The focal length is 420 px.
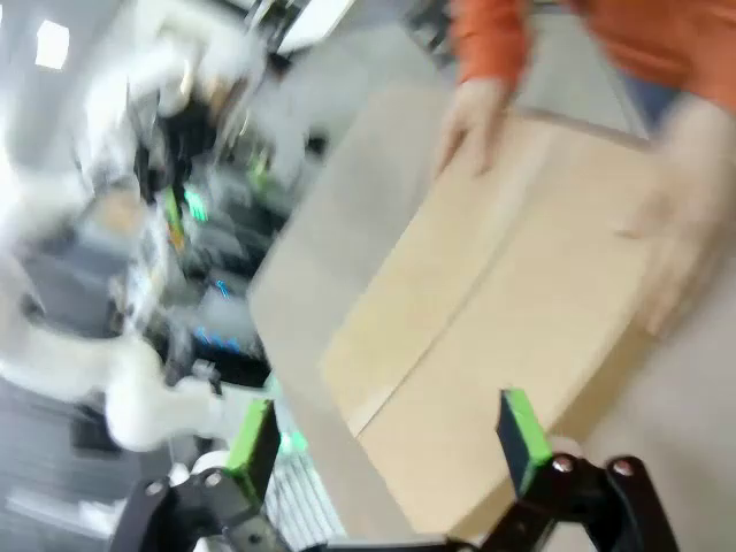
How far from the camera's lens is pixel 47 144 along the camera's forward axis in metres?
3.438

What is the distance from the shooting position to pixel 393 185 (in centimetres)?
64.7

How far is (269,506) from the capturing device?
2.643 feet

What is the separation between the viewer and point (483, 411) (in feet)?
0.975

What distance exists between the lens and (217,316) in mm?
2297

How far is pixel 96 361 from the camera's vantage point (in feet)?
2.075

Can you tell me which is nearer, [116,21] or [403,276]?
[403,276]

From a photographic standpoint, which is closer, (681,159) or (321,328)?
(681,159)

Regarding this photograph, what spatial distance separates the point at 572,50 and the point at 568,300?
69.74 inches

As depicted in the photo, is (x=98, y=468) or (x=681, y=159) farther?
(x=98, y=468)

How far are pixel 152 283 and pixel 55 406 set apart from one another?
6.744 ft

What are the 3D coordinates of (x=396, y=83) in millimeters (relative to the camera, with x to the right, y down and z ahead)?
(53, -401, 759)

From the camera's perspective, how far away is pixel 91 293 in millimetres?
4347

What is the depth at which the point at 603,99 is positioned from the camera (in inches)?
51.94

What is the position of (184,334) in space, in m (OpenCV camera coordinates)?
(-1.141, 0.299, 2.384)

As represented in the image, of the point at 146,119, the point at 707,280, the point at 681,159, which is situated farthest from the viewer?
the point at 146,119

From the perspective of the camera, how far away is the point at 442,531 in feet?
0.858

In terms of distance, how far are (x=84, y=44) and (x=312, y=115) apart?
9.018 feet

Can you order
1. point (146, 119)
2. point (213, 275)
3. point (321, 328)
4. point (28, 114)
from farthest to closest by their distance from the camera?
point (28, 114) > point (213, 275) > point (321, 328) > point (146, 119)

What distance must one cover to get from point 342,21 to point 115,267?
4.765 meters

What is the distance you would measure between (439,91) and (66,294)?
508.4cm

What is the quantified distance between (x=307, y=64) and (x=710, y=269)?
4.248 m

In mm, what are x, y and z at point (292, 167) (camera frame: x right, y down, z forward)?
(-583, -897, 3036)
